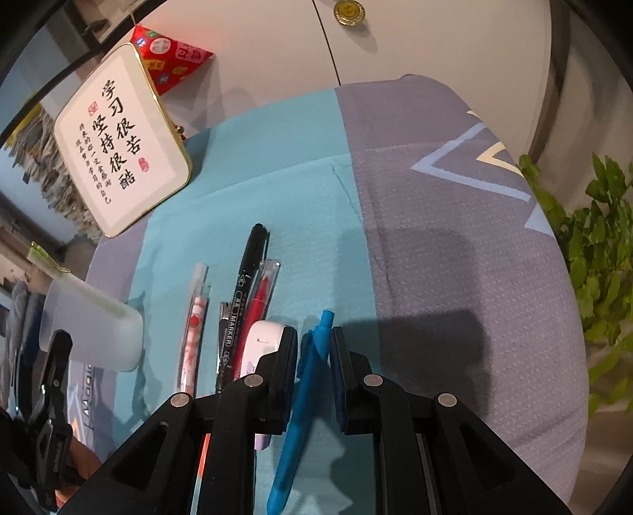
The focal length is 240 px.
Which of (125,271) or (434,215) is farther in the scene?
(125,271)

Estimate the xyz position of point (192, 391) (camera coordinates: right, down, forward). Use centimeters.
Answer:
(-8.7, 8.6, 14.3)

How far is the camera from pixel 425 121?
0.200 metres

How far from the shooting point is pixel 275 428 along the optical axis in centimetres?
6.6

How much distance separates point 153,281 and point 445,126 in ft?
1.096

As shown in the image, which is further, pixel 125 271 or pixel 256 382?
pixel 125 271

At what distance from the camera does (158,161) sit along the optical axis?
23.4 centimetres

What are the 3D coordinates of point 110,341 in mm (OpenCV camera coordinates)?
(-176, 61, 150)

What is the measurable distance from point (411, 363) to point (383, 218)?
9.9 cm

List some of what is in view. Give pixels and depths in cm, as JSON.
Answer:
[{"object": "black marker", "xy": [241, 293], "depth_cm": 15.8}, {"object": "red pen", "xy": [259, 301], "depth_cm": 15.6}, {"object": "blue pen", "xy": [307, 396], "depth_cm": 12.0}, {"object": "white correction tape", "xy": [263, 337], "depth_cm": 13.3}]

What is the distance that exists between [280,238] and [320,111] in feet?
0.621

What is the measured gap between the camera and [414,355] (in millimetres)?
122

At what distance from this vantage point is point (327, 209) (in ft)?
0.598

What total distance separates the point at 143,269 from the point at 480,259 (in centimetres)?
31.0

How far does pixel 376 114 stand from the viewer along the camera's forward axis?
0.225 meters

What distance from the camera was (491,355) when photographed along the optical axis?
10.6 centimetres

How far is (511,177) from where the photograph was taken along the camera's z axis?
14.7cm

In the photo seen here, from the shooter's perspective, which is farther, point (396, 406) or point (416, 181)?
point (416, 181)
